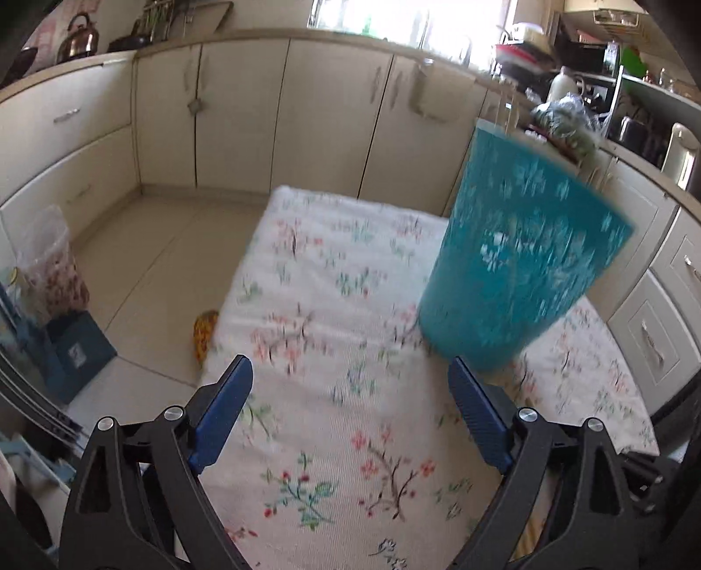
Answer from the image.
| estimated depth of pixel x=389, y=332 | 20.5 cm |
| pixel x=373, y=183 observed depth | 102.2 cm |
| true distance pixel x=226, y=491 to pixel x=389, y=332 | 15.9 cm |
